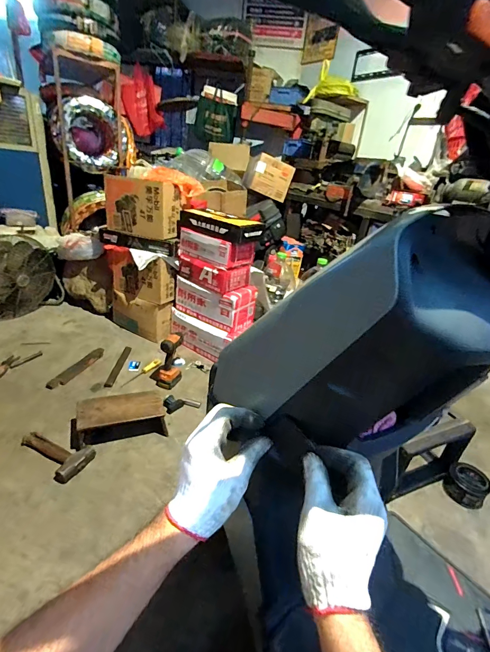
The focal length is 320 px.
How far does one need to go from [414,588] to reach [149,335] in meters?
1.626

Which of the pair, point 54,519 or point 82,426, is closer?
point 54,519

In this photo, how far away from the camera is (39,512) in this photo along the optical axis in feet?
3.135

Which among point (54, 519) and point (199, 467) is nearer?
point (199, 467)

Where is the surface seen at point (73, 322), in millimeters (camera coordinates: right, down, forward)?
(-1042, -21, 1958)

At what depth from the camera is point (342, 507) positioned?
0.956ft

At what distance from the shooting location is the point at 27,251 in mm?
1850

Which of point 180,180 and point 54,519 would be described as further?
point 180,180

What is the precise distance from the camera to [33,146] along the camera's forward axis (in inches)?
81.95

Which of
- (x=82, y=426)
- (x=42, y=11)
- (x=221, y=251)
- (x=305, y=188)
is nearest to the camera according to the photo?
(x=82, y=426)

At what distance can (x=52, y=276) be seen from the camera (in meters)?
2.052

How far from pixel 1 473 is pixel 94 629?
1080mm

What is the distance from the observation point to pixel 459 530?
42.32 inches

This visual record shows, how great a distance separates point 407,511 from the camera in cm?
113.4

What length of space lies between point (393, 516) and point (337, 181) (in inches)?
90.46

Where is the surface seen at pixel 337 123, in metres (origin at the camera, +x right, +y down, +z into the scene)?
(0.699, -1.531, 2.435)

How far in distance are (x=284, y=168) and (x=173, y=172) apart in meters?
0.999

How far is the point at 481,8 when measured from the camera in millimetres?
175

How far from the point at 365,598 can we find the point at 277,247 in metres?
2.480

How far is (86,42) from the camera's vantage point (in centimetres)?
178.3

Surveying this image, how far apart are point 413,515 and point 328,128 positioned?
2546 millimetres

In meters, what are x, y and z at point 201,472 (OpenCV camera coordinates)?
(-0.045, 0.151, 0.331)

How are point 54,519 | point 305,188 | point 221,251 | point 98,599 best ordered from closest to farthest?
1. point 98,599
2. point 54,519
3. point 221,251
4. point 305,188
